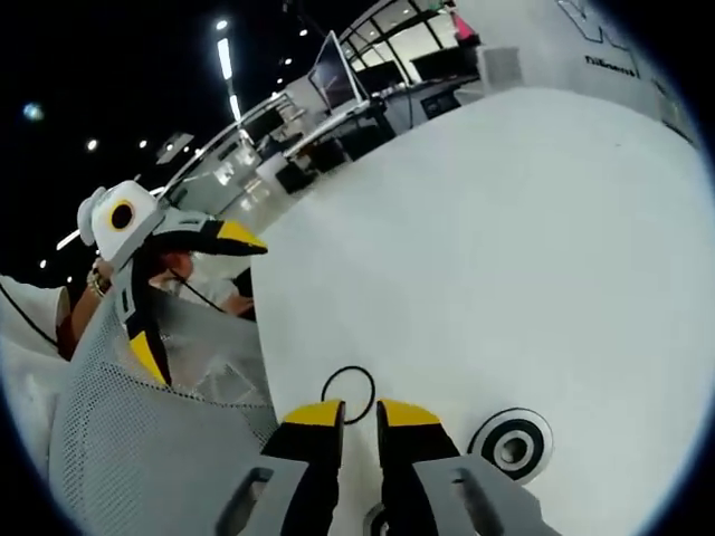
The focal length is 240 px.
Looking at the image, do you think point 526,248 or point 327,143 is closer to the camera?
point 526,248

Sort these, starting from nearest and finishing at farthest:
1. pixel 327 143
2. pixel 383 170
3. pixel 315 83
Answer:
1. pixel 383 170
2. pixel 327 143
3. pixel 315 83

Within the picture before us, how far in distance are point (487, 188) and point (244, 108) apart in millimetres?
5524

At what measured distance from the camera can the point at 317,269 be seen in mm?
273

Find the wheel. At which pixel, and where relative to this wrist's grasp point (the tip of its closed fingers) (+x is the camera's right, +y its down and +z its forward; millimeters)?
(512, 444), offset (65, 12, -53)

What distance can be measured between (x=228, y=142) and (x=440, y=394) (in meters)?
5.591

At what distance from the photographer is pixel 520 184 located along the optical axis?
202 mm

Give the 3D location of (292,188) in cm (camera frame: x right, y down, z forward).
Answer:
(-108.3, -151.8, 341.7)

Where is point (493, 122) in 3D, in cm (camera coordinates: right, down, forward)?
(27.9, -34.0, 35.1)

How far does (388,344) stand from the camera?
0.545 feet

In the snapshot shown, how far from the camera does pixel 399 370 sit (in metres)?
0.149

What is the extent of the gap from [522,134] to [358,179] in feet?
1.051

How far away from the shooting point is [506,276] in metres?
0.151

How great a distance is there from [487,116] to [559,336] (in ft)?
1.757

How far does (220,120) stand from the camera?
3323mm

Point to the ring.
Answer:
(345, 393)

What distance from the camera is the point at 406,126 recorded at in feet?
5.510

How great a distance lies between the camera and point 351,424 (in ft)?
0.450

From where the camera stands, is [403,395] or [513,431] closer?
[513,431]
